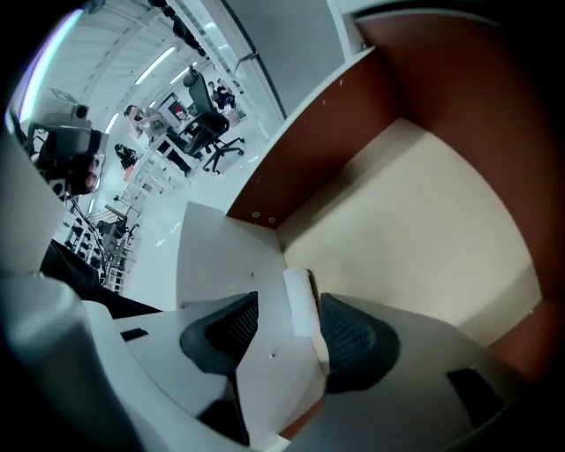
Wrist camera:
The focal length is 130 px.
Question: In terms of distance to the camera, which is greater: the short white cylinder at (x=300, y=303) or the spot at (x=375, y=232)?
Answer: The short white cylinder at (x=300, y=303)

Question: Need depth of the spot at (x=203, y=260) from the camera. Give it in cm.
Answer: 13.8 centimetres

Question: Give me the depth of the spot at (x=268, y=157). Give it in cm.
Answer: 14.2 centimetres

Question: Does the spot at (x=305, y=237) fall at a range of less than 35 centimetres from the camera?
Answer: Yes

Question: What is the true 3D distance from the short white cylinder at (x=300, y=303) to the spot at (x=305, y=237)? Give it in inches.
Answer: 3.8 inches

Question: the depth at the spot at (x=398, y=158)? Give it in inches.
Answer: 4.9 inches

